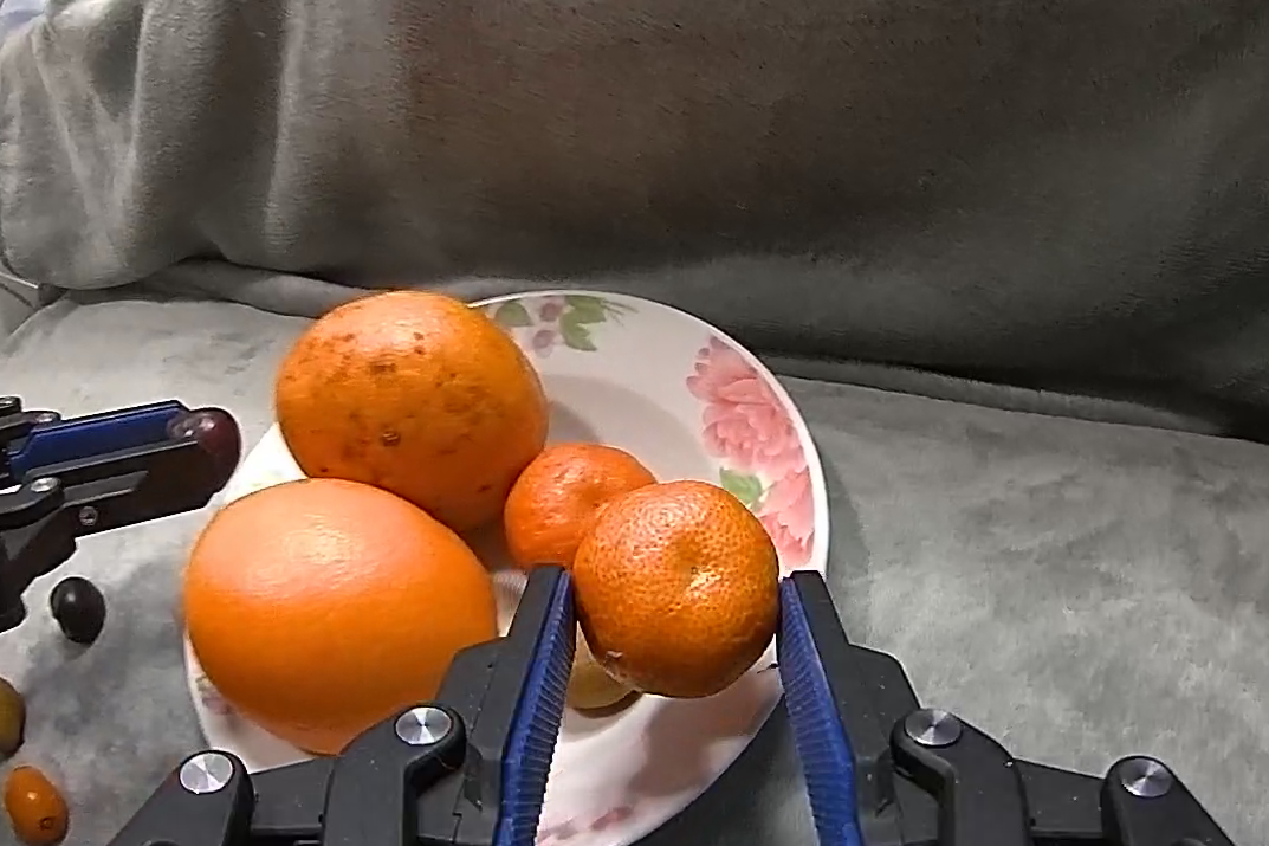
How broad is the small orange fruit at pixel x=678, y=573?

3.3 cm

What depth would a depth sensor at the camera report for the small orange fruit at pixel x=678, y=573?

11.1 cm

Find the distance between the dark fruit at pixel x=73, y=599 and the camera.

19.5 cm

From the small orange fruit at pixel x=678, y=573, how far is the flowered plate at pixel x=646, y=380?

11.1 cm

